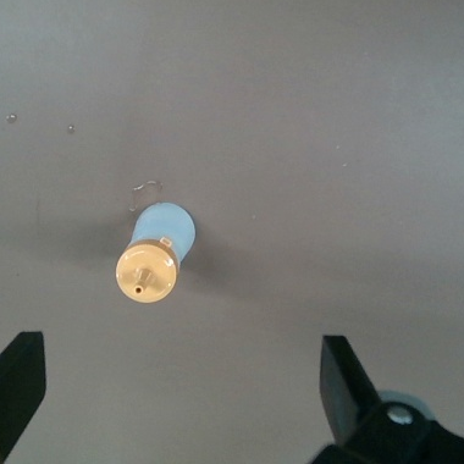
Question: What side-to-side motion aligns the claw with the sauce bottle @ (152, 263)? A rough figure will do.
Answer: Best guess: 4 centimetres left.

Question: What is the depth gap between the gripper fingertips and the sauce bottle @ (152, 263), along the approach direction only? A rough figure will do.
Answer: 24 centimetres along the approach axis.

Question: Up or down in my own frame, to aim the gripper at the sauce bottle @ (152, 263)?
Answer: Move down.

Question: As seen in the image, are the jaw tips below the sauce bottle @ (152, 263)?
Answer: Yes.

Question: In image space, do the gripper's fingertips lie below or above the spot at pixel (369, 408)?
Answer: The gripper's fingertips appear above the spot at pixel (369, 408) in the image.

